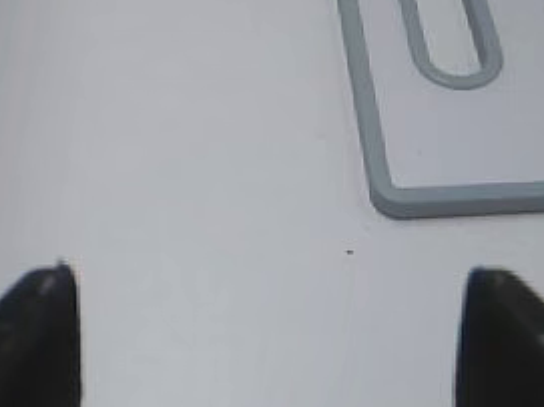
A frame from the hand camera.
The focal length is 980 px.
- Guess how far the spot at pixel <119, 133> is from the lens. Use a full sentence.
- Looking through the camera, the spot at pixel <119, 133> is about 41.2 centimetres away.
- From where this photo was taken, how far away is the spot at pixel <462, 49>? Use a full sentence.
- From the viewpoint of this photo, the spot at pixel <462, 49> is 43.5 centimetres away.
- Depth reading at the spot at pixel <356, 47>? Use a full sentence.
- The spot at pixel <356, 47> has a depth from the camera of 43.2 centimetres.
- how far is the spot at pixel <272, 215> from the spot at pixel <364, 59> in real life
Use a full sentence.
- Measured in 3D, the distance from the spot at pixel <364, 59> to the spot at pixel <272, 215> is 8.7 centimetres.
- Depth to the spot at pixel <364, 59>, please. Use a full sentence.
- The spot at pixel <364, 59> is at a depth of 42.8 centimetres.
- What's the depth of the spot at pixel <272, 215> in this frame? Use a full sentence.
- In this image, the depth of the spot at pixel <272, 215> is roughly 39.2 centimetres.
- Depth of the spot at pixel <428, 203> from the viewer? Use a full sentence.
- The spot at pixel <428, 203> lies at roughly 38.8 centimetres from the camera.
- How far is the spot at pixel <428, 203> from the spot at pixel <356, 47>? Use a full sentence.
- distance from the spot at pixel <428, 203> to the spot at pixel <356, 47> is roughly 8.5 centimetres
